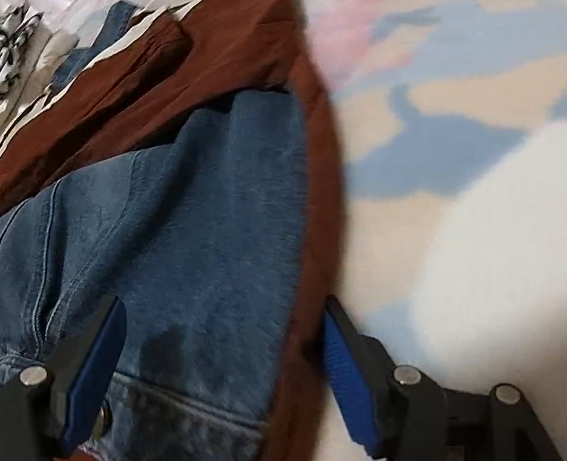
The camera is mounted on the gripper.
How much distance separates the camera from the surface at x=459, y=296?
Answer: Around 107 millimetres.
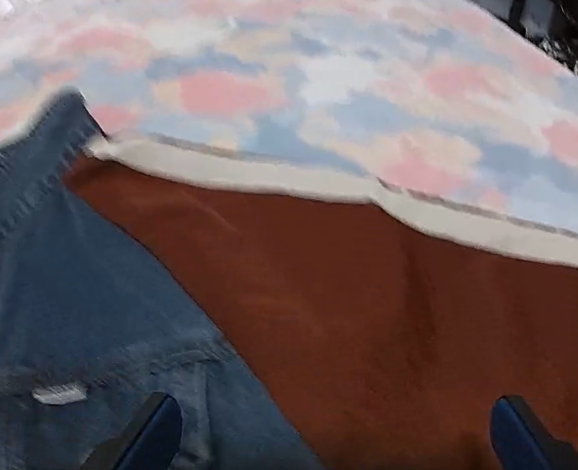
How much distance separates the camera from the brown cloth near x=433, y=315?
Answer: Around 185 millimetres.
